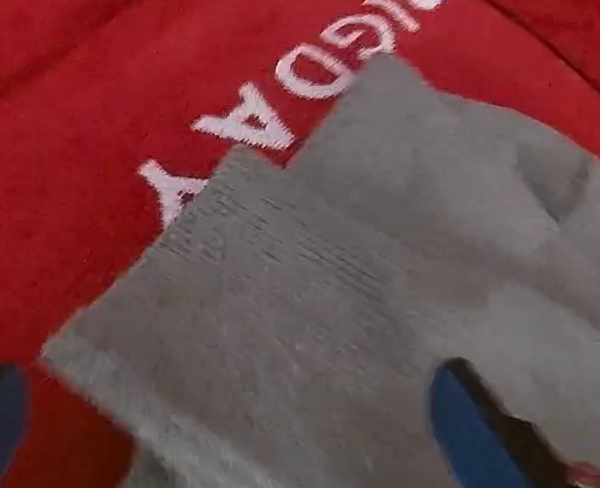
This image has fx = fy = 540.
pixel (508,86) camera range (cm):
22
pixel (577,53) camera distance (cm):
23
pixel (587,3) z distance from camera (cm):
21
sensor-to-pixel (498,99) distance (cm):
22
